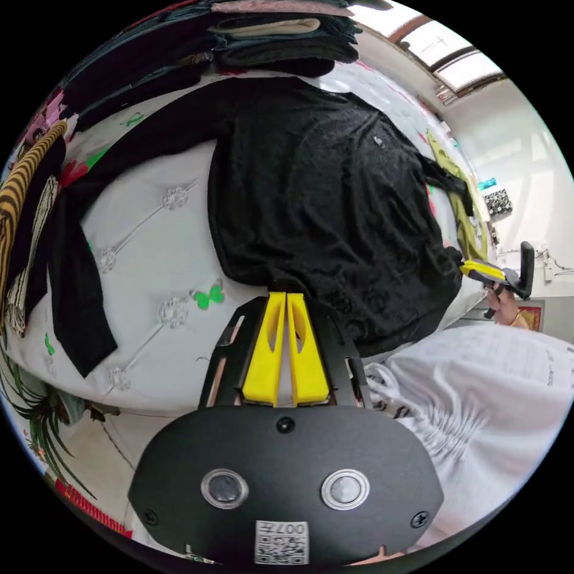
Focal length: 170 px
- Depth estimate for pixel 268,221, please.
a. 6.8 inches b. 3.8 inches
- a.
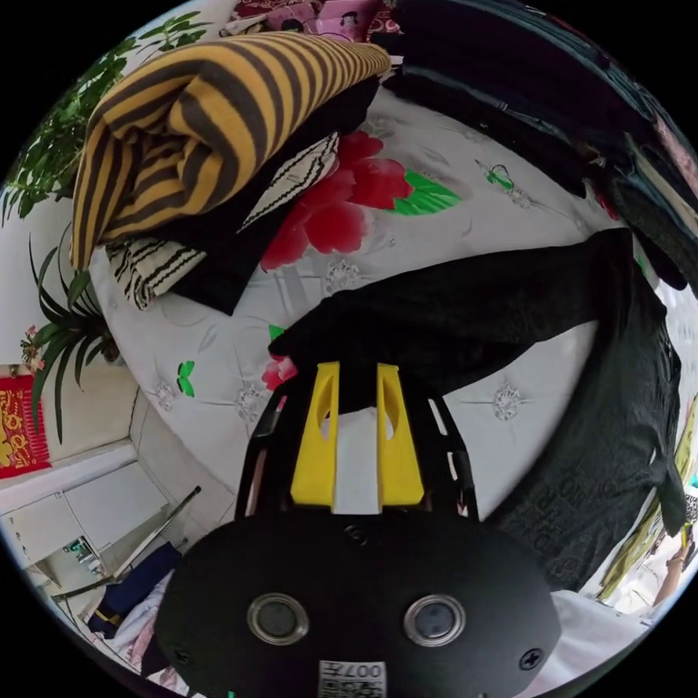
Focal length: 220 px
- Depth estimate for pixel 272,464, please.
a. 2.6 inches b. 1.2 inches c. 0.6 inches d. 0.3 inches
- a.
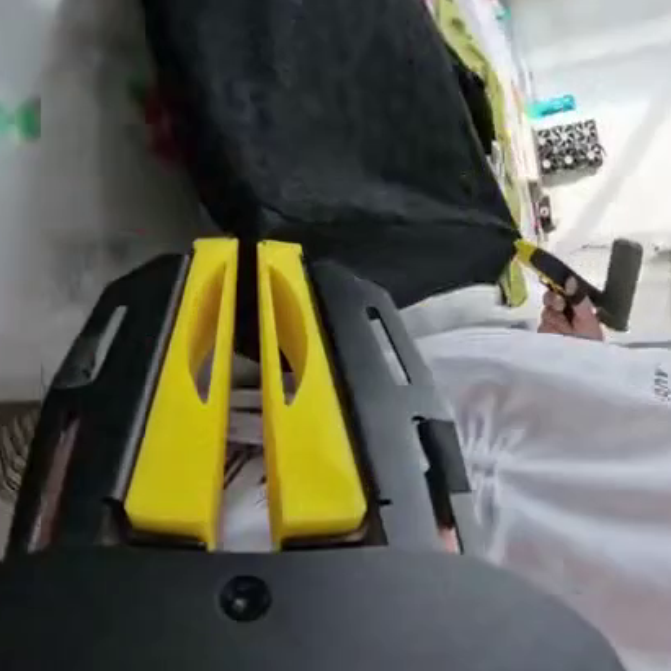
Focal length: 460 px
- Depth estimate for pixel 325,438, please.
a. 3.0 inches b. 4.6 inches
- a.
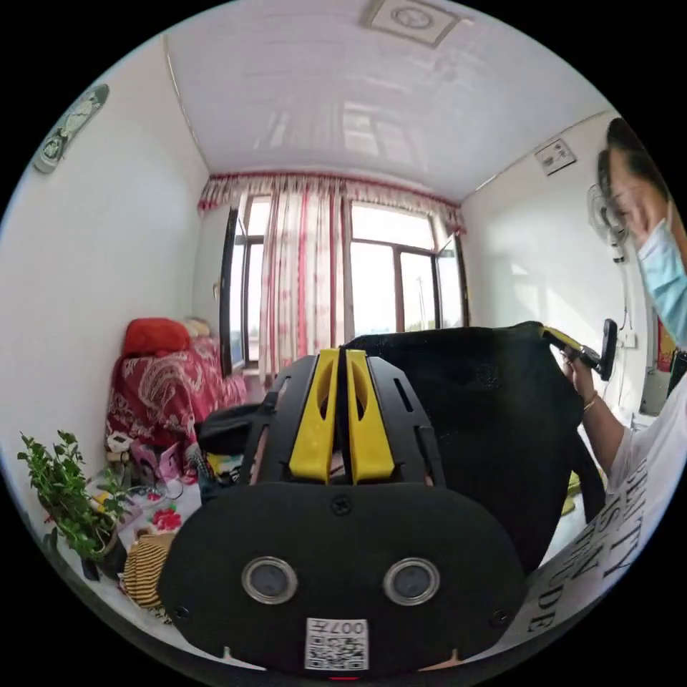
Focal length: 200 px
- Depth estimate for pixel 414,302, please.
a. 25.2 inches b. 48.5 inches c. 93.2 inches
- c.
